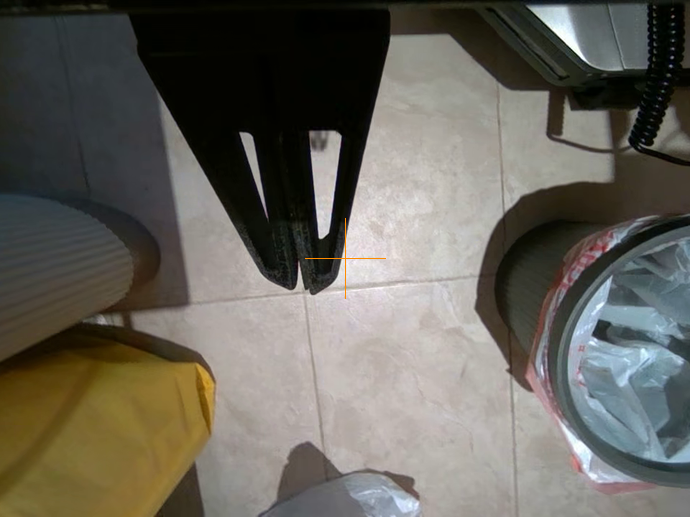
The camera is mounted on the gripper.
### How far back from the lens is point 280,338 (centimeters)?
71 cm

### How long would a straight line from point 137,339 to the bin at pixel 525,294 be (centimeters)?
57 cm

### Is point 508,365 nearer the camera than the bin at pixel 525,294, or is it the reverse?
The bin at pixel 525,294

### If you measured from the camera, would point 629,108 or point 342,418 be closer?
Point 629,108

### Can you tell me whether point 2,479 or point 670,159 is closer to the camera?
Point 2,479

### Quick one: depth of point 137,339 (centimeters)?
72 cm

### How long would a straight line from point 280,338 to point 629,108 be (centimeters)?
58 cm

